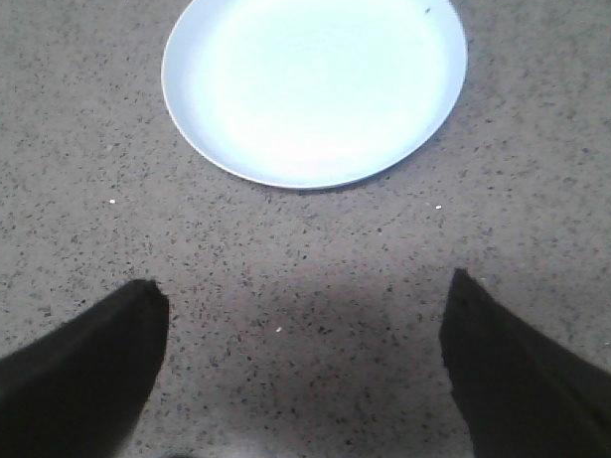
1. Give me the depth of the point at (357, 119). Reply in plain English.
The camera is separated from the point at (357, 119) by 294 mm.
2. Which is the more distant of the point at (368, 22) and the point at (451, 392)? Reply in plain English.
Given the point at (368, 22) and the point at (451, 392), the farther one from the lens is the point at (368, 22).
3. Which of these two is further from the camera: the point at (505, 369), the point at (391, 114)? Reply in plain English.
Between the point at (505, 369) and the point at (391, 114), the one lying at greater depth is the point at (391, 114).
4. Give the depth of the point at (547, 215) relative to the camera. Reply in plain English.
The point at (547, 215) is at a depth of 258 mm.
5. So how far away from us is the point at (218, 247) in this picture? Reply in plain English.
The camera sees the point at (218, 247) at a depth of 274 mm.
